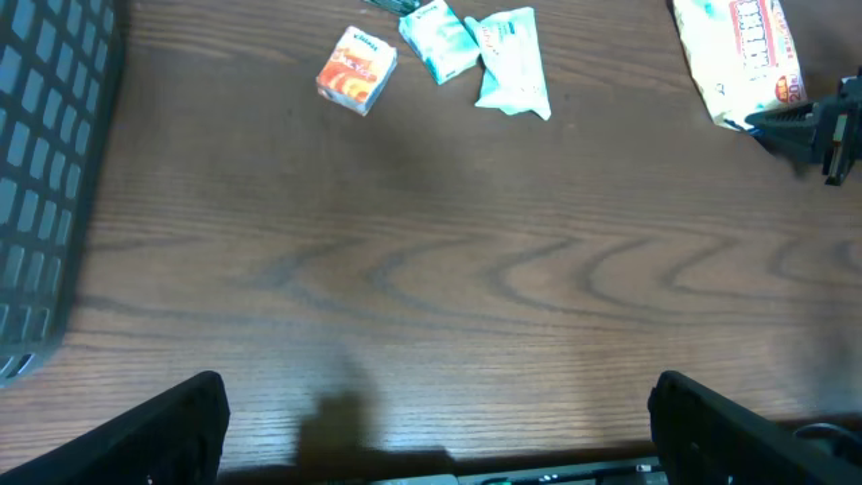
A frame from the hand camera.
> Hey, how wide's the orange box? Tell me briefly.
It's about 2.2 inches across.
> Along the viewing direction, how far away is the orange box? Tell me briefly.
Estimated at 16.6 inches.
